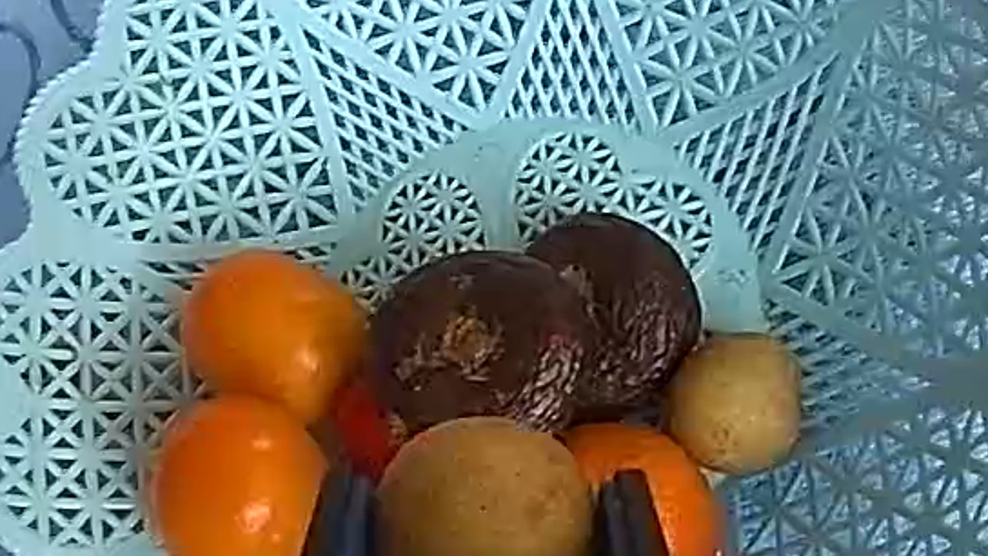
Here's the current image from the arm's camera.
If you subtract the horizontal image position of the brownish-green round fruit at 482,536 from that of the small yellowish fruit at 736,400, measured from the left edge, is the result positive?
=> yes
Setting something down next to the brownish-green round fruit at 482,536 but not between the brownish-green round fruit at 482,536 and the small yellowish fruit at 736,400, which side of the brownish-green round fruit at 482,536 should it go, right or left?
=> left
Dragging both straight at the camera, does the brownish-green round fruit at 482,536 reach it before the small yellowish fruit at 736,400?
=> yes
